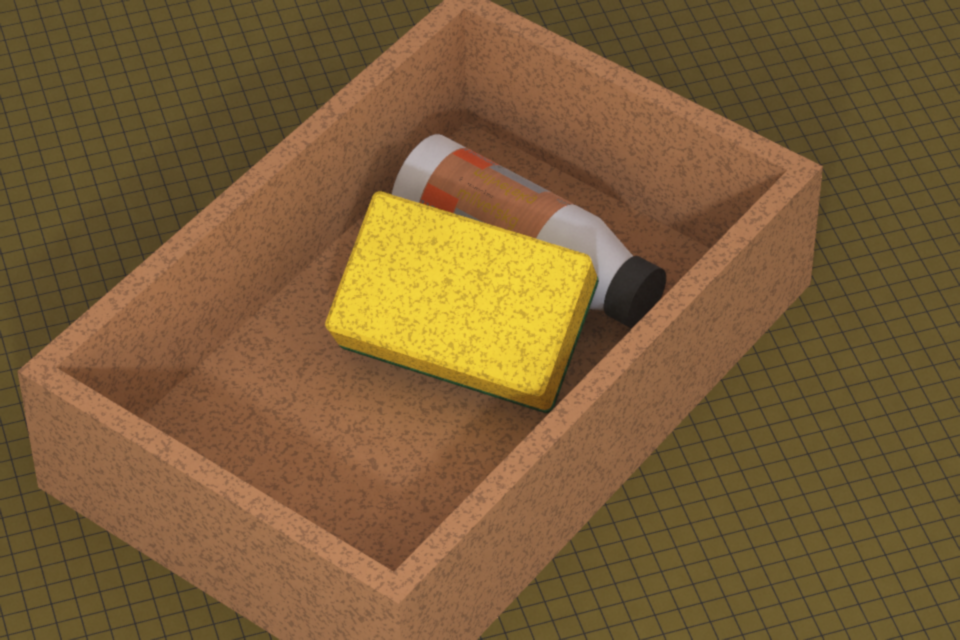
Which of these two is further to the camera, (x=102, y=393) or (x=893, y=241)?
(x=893, y=241)

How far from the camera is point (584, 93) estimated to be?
138.1 cm

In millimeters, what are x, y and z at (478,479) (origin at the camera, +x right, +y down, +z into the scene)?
(-1, 68, 1300)

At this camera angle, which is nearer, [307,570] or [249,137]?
[307,570]

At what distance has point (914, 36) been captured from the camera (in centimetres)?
149.4

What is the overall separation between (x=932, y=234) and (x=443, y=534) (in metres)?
0.334

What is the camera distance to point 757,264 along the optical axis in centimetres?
131.4

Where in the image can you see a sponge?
(463, 301)

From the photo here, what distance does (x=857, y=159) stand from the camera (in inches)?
56.52

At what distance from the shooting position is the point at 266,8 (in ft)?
4.960

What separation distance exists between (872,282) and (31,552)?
1.311ft

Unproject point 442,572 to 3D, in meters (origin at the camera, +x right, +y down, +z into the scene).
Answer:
(-0.015, 0.099, 1.185)

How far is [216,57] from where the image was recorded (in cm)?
148.7

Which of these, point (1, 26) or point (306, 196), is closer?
point (306, 196)

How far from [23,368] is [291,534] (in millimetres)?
144

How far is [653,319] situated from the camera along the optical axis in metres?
1.265

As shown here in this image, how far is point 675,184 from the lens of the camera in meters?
1.380

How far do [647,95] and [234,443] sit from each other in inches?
9.53
